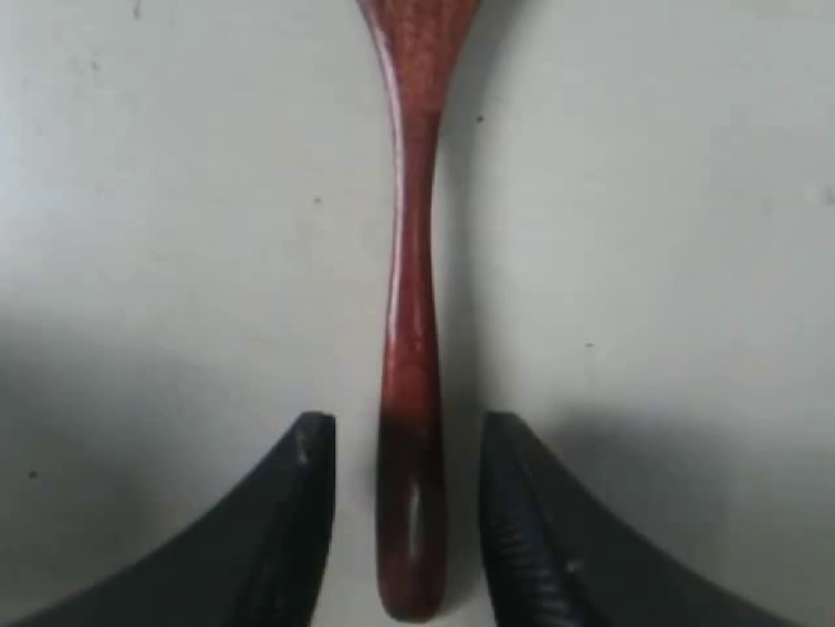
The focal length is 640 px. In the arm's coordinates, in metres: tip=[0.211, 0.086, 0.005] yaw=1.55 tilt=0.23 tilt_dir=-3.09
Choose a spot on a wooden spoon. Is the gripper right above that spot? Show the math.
Wooden spoon: at (419, 33)
Going straight down, the gripper lands at: (412, 447)
Offset right in the picture ≈ 0.000 m
Offset up in the picture ≈ 0.078 m
Picture right, in the arm's axes = (cos(yaw), sin(yaw)) = (cos(1.55), sin(1.55)) = (0.021, 1.000)
Picture up, in the arm's axes = (-sin(yaw), cos(yaw)) = (-1.000, 0.021)
Move = offset right × picture right + offset up × picture up = 0.000 × (0.021, 1.000) + 0.078 × (-1.000, 0.021) = (-0.078, 0.002) m
New position = tip + move = (0.211, 0.086) + (-0.078, 0.002) = (0.133, 0.088) m
Distance to move = √((-0.078)² + 0.002²) = 0.078 m
Lined up (within 0.02 m)? 0.078 ≥ 0.02, so no
